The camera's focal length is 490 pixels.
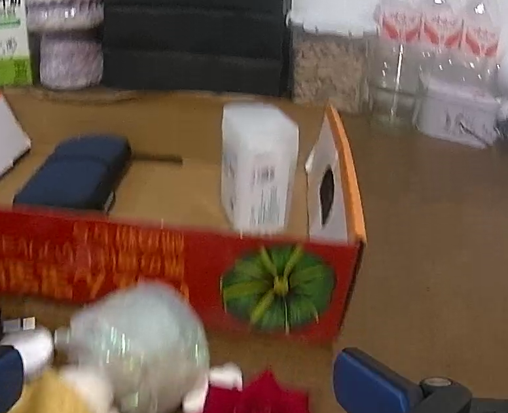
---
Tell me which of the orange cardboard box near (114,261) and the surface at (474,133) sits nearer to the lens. the orange cardboard box near (114,261)
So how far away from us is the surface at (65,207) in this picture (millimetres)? 341mm
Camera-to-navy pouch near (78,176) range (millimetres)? 372mm
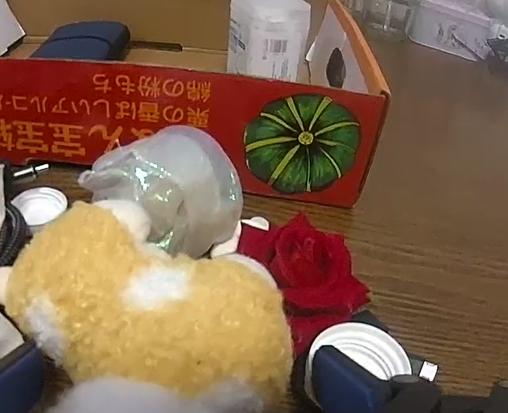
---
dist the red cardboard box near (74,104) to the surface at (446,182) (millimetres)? 246mm
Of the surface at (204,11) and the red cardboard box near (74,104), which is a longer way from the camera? the surface at (204,11)
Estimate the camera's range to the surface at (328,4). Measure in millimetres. 414mm
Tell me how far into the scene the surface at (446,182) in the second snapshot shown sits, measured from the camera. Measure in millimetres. 325mm
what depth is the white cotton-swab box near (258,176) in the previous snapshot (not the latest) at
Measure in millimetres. 347mm
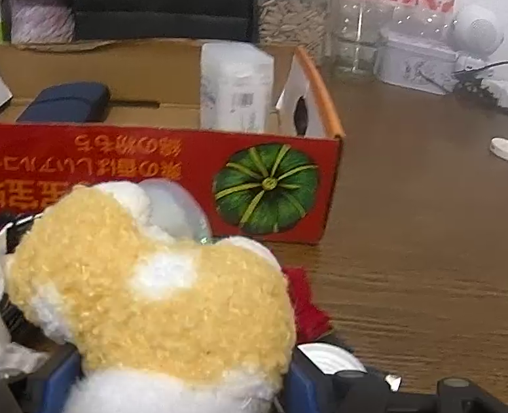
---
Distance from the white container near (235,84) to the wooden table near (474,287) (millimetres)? 221mm
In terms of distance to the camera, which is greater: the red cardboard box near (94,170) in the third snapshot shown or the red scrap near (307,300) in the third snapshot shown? the red cardboard box
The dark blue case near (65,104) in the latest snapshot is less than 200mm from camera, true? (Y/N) N
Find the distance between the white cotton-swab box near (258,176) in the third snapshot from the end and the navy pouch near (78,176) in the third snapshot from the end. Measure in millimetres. 145mm
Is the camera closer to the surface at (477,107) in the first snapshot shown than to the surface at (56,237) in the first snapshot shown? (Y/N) N
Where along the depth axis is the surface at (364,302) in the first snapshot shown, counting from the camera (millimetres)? 314mm
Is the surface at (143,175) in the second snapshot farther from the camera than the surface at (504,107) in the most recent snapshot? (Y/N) N
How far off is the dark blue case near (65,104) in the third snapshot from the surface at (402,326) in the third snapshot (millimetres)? 323mm
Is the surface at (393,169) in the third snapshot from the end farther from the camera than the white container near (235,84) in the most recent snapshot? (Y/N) Y
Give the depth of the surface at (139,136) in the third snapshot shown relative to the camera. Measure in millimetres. 259mm
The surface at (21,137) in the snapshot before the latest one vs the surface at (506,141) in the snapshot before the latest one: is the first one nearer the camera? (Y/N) Y
